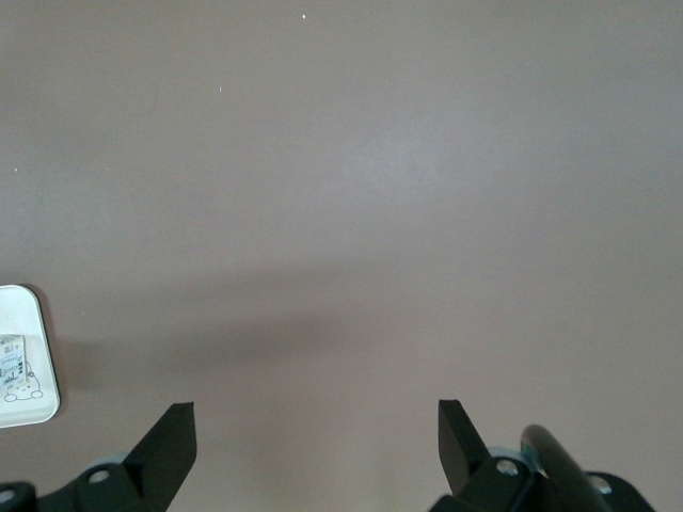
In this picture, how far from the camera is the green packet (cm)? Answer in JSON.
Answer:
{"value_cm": null}
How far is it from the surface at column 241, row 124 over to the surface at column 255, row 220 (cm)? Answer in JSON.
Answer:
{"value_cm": 13.9}
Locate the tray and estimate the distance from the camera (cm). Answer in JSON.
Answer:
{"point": [28, 400], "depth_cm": 63.9}
